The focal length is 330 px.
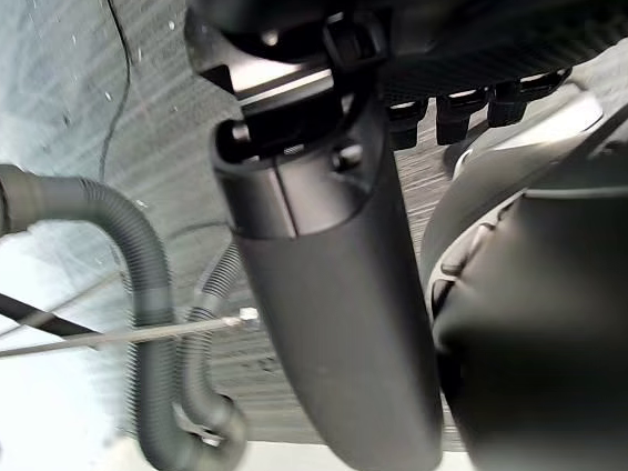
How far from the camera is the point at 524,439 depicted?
0.217 ft

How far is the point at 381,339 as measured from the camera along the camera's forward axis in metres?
0.061

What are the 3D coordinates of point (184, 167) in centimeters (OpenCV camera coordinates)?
(-31.3, -16.5, 80.6)

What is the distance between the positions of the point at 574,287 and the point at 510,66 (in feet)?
0.145

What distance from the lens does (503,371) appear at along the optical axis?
7.2 centimetres

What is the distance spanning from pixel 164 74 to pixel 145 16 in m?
0.134

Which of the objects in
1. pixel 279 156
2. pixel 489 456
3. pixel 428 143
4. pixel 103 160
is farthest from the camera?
pixel 103 160

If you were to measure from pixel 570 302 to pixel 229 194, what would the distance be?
68 mm

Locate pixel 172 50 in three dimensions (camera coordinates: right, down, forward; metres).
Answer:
(-0.317, -0.414, 0.749)

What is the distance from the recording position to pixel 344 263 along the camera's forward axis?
5.4 centimetres

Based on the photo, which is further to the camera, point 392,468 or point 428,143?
point 428,143

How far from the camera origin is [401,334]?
0.063m

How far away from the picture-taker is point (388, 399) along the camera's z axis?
2.62 inches

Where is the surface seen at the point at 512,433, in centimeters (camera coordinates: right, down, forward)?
(4.1, 4.1, 6.8)

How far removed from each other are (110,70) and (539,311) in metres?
1.034

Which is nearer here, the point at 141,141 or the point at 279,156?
the point at 279,156

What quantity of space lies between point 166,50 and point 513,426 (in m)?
0.904

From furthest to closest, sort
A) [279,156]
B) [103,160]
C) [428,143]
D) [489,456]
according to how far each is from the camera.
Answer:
[103,160] > [428,143] > [489,456] > [279,156]

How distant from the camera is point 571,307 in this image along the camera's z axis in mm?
66

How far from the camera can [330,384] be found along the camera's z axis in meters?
0.066

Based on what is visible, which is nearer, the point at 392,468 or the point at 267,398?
the point at 392,468

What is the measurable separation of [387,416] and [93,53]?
3.549ft

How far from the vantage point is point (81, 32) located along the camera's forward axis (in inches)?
33.14
